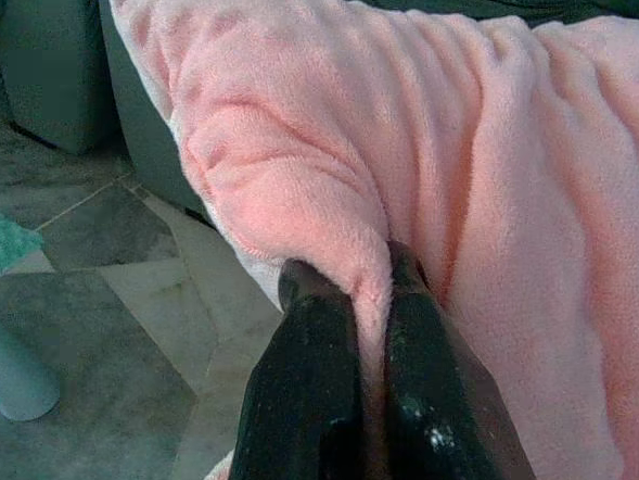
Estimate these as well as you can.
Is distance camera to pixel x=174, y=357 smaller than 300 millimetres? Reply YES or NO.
NO
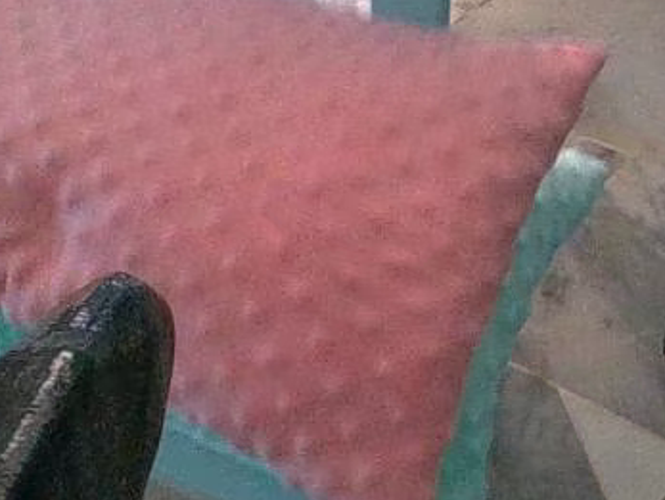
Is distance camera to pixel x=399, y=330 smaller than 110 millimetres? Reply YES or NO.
NO
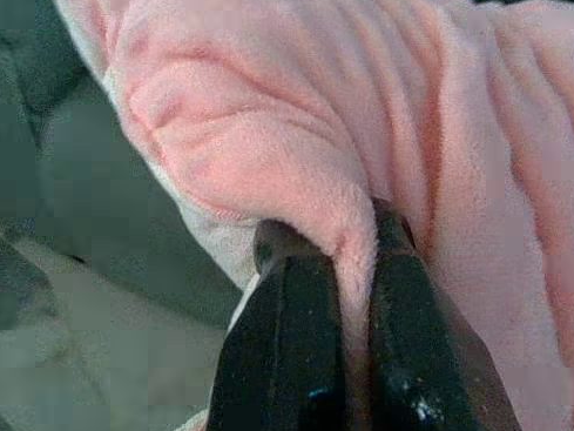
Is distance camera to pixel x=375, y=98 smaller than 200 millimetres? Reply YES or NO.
YES
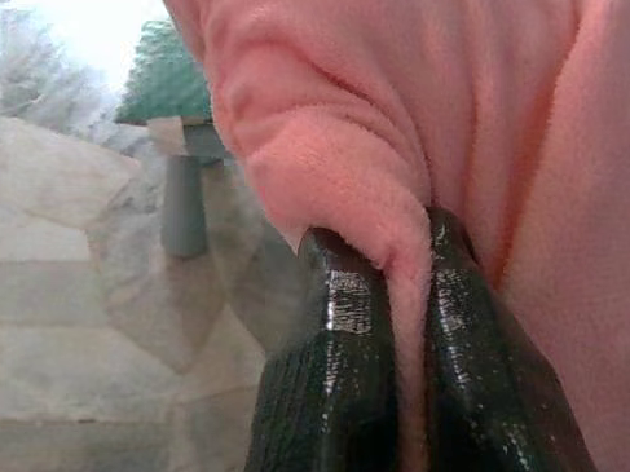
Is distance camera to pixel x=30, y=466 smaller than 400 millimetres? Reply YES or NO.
NO
